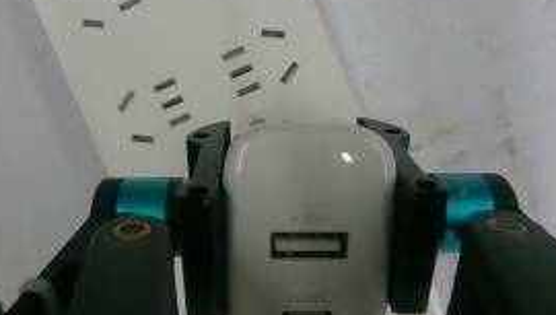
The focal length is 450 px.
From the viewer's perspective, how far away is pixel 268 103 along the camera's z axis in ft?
0.49

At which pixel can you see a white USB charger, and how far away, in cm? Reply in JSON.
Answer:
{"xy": [309, 268], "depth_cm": 8.8}

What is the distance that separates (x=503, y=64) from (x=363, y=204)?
120 millimetres

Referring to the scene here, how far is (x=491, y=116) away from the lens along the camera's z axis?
0.573ft

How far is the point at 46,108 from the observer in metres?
0.18

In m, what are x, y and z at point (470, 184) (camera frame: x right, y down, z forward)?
(0.037, 0.005, 0.089)

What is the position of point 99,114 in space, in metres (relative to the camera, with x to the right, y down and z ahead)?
(-0.061, -0.015, 0.151)

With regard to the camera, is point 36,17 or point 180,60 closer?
point 180,60

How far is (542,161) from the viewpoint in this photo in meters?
0.17

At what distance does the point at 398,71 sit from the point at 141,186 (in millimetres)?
120

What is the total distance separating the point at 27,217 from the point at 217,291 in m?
0.14

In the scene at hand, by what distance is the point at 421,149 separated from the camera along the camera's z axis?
0.576ft

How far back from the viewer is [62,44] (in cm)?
15.1

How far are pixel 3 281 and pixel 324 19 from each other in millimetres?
173

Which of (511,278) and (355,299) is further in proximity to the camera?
(355,299)

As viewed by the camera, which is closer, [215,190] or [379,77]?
[215,190]

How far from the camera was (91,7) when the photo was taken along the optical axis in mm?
150

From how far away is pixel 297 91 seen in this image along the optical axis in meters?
0.15
